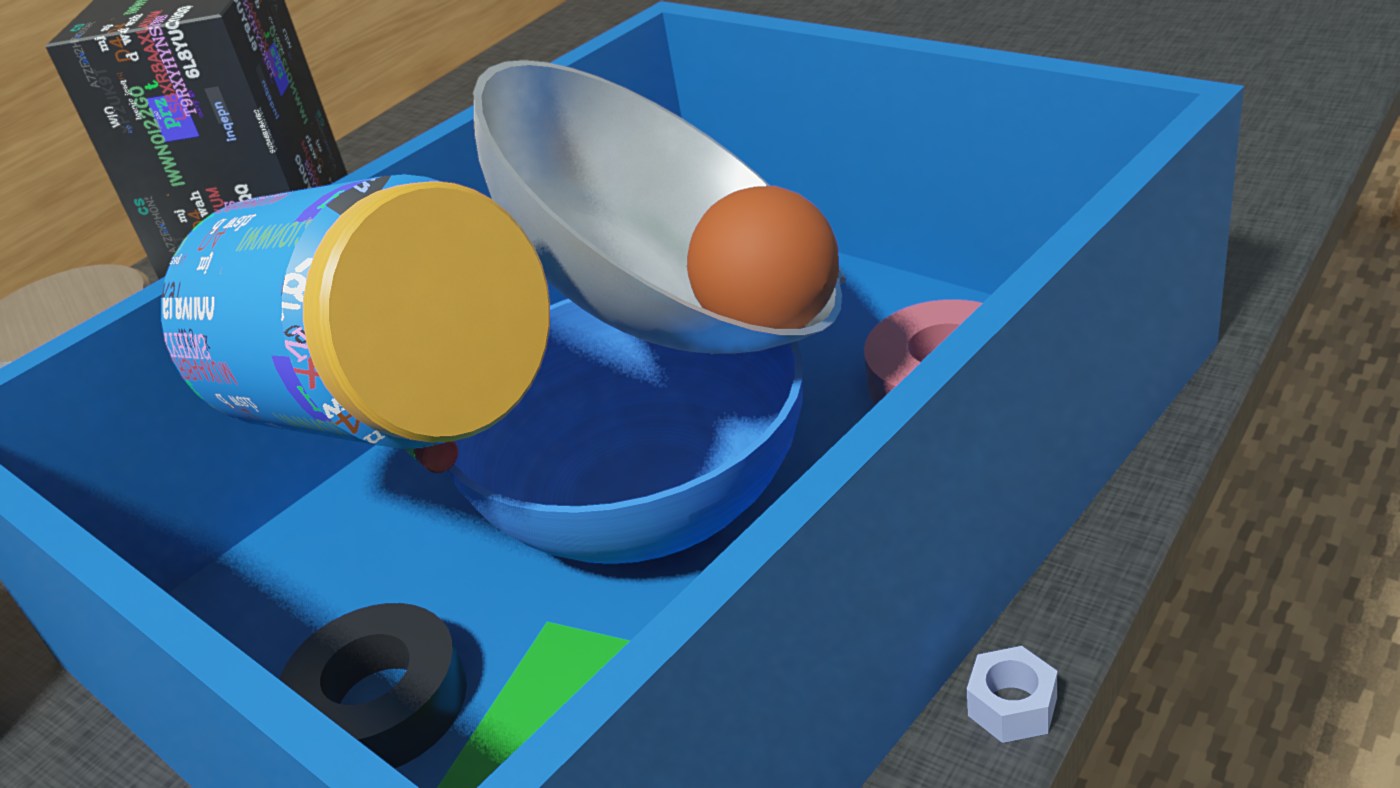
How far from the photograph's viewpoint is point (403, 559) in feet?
1.684

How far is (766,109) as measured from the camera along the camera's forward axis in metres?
0.628

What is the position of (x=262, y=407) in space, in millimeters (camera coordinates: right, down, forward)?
(-146, 4, 419)

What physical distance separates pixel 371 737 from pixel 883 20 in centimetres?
66.0

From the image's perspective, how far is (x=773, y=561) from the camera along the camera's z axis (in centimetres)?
31.5

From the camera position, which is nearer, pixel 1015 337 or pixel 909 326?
pixel 1015 337

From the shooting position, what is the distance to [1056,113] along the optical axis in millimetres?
520

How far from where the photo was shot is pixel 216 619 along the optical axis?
50.3cm

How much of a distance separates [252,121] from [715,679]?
32.0 cm

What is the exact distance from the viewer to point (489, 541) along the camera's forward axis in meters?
0.514

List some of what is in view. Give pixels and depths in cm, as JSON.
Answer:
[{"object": "ball", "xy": [763, 258], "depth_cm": 44.2}, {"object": "bowl", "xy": [631, 443], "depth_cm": 54.3}]

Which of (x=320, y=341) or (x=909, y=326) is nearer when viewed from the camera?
(x=320, y=341)

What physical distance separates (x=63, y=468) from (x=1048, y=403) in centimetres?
35.9

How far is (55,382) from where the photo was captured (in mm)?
458

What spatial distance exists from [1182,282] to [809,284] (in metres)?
0.152

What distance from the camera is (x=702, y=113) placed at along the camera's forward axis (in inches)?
25.99

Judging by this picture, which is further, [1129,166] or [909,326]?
[909,326]

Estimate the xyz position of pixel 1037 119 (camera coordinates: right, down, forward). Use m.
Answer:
(0.142, -0.115, 0.527)
